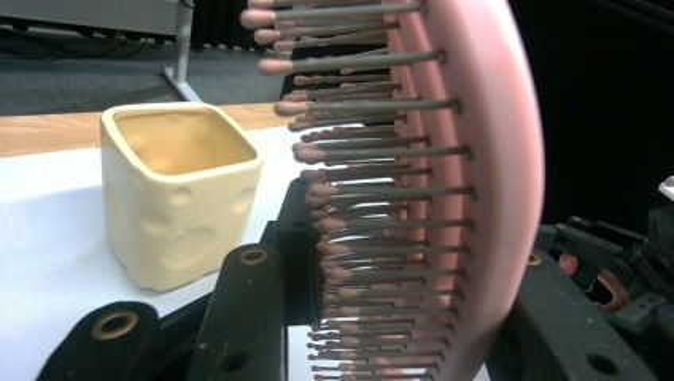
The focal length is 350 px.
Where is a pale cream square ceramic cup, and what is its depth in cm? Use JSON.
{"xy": [182, 161], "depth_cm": 27.1}
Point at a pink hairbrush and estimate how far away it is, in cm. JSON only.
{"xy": [425, 196], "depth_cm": 6.1}
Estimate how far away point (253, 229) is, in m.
0.331
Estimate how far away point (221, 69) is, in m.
2.060
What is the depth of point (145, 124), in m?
0.237
